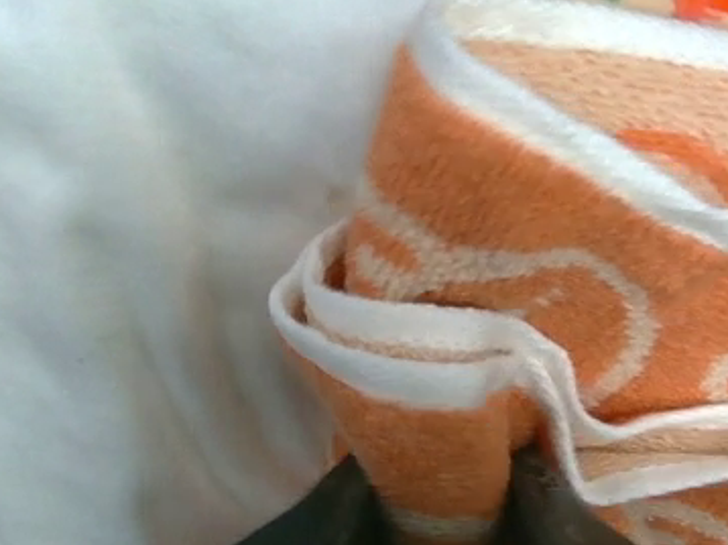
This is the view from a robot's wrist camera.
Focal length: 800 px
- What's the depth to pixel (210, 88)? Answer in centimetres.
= 11.7
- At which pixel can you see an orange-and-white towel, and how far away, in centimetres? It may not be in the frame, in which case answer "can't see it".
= (718, 318), 11.5 cm
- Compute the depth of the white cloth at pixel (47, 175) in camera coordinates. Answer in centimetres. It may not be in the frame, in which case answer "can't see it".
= 12.3
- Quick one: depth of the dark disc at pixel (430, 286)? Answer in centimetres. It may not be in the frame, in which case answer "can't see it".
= can't see it
